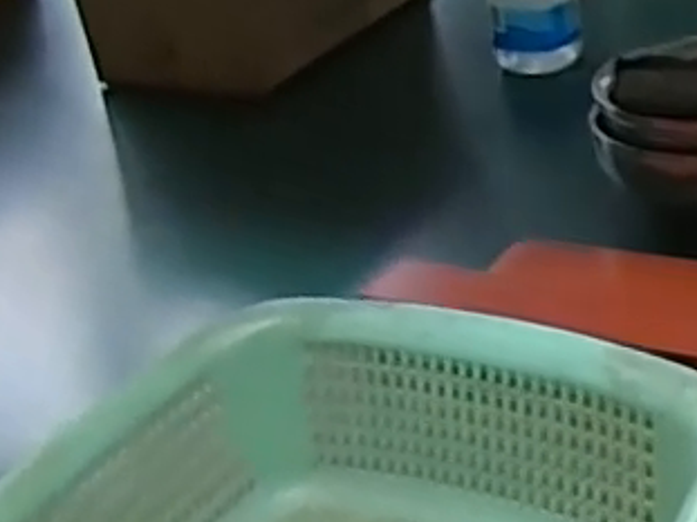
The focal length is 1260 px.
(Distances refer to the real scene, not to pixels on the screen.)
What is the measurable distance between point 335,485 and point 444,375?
0.215 feet

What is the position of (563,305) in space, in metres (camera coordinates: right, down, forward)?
(0.107, 0.022, 0.618)

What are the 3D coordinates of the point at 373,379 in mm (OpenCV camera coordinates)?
(10, 45, 476)

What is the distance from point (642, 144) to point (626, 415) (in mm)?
263

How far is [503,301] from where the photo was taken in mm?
618

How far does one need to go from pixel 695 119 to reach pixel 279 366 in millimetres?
272

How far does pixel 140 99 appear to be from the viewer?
993 millimetres

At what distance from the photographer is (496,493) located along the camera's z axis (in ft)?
1.520

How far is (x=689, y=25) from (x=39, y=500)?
4.373 feet

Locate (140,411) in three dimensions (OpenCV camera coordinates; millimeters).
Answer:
(-71, 52, 451)

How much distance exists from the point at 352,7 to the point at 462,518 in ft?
1.937

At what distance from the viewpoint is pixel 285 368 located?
0.483 m

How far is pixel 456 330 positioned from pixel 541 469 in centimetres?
5.9

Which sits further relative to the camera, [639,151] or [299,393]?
[639,151]

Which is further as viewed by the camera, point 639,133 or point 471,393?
point 639,133

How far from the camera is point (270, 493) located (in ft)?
1.586

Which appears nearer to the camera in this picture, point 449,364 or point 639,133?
point 449,364

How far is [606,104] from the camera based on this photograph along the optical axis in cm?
64.8

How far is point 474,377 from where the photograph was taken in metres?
0.453

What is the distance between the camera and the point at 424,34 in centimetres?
107.1

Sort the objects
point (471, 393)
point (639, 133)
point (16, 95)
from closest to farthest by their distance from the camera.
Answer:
1. point (471, 393)
2. point (639, 133)
3. point (16, 95)

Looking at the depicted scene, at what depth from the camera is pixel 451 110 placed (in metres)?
1.116

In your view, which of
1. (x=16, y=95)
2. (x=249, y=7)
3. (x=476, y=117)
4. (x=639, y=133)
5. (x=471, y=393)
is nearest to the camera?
(x=471, y=393)
